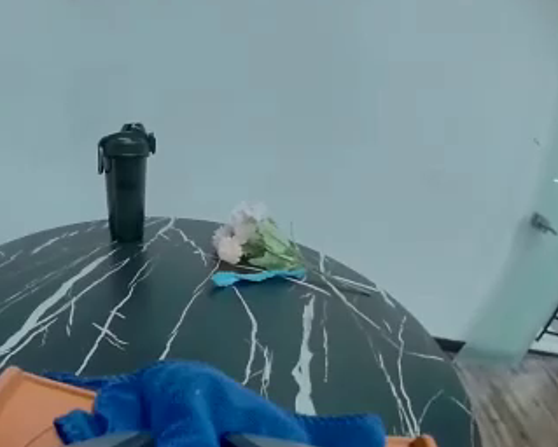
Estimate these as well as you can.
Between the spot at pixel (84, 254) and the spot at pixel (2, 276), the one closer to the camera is the spot at pixel (2, 276).
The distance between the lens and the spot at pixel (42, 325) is 8 inches.
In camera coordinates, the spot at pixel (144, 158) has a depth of 18 inches.
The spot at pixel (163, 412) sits 3 inches from the camera.
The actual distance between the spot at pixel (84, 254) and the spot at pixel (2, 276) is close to 6 inches.
